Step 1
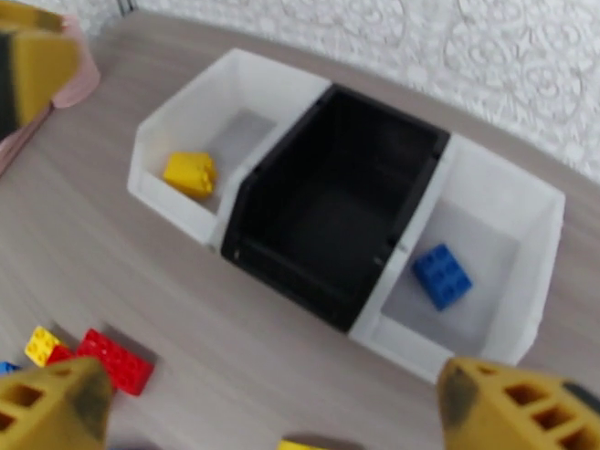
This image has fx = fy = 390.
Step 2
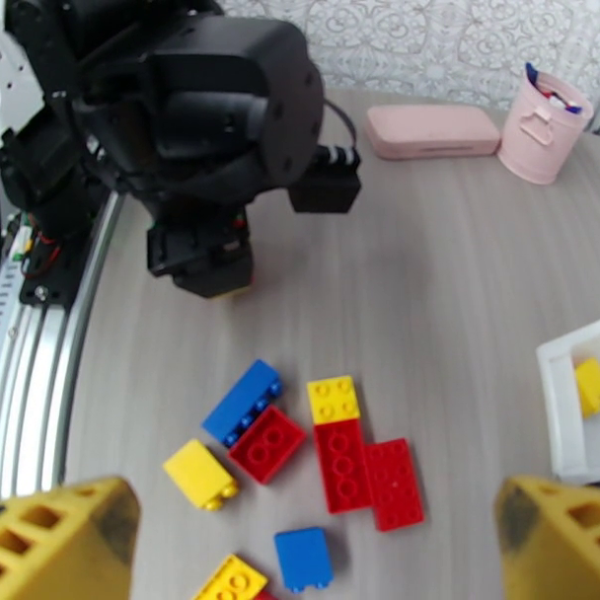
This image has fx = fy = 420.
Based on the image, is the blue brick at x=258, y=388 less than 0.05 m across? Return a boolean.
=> true
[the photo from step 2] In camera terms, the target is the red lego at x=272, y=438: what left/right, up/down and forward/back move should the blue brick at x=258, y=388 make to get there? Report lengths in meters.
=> right by 0.009 m, then down by 0.036 m, then back by 0.002 m
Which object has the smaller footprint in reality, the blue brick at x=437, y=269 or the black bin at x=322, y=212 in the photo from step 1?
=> the blue brick
